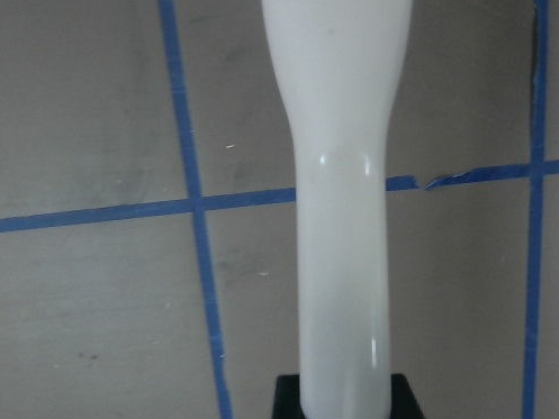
Q: Range to point [373, 51]?
A: 128 mm
Q: Distance, point [142, 328] to point [373, 51]?
A: 316 mm
Q: depth from camera for point [142, 328]
A: 389 mm
Q: Quick one: point [486, 352] nearer the lens than point [345, 48]? Return a boolean.
A: False
Q: Of the two, point [64, 413] and point [151, 39], which one is farther back?
A: Point [64, 413]
